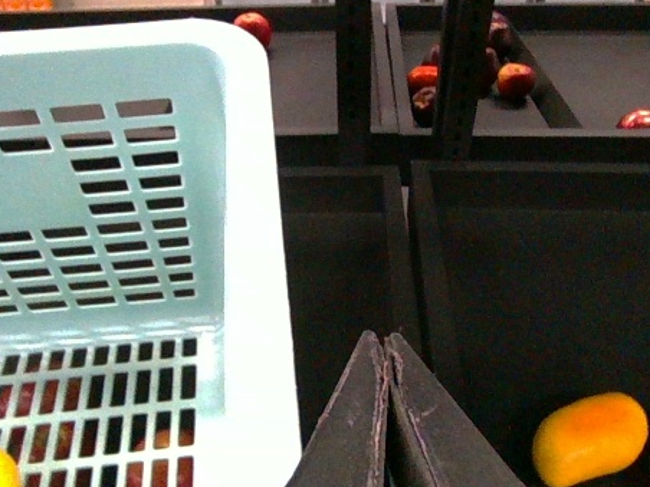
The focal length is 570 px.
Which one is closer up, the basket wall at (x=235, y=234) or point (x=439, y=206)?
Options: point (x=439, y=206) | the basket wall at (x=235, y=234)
the basket wall at (x=235, y=234)
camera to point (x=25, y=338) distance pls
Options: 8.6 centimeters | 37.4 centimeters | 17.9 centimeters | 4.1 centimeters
37.4 centimeters
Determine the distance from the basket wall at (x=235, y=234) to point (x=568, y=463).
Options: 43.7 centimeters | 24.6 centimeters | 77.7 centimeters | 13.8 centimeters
43.7 centimeters
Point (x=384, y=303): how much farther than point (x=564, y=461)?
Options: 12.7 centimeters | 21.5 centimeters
21.5 centimeters
